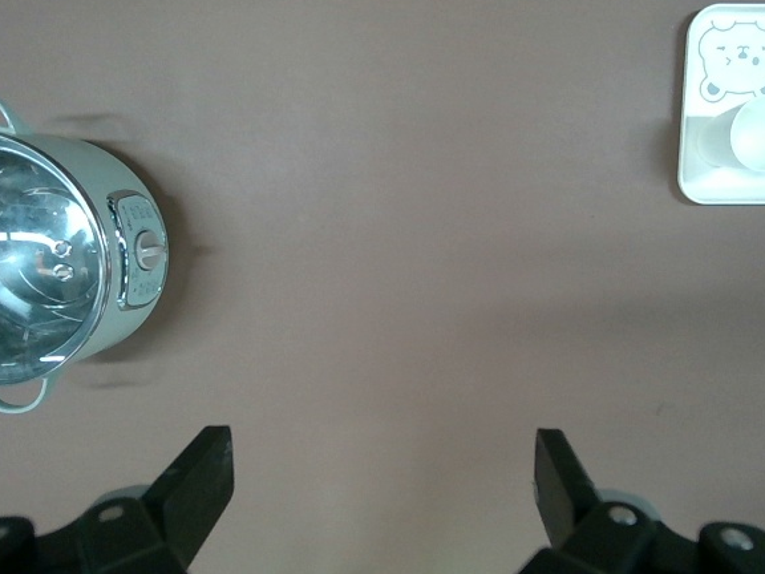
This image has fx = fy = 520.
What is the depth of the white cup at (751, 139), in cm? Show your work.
Real size ≈ 7.0 cm
Opposite edges: (751, 101), (751, 169)
Size in the image = 169 - 101 = 68 px
Distance = focal length · real size / size in the image = 520 · 7.0 / 68 = 53.5 cm
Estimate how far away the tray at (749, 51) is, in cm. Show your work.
Real size ≈ 22.4 cm
Opposite edges: (757, 4), (757, 203)
Size in the image = 203 - 4 = 199 px
Distance = focal length · real size / size in the image = 520 · 22.4 / 199 = 58.5 cm
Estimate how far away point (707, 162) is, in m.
0.597
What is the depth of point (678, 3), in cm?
57.7
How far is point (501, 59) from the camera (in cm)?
58.3
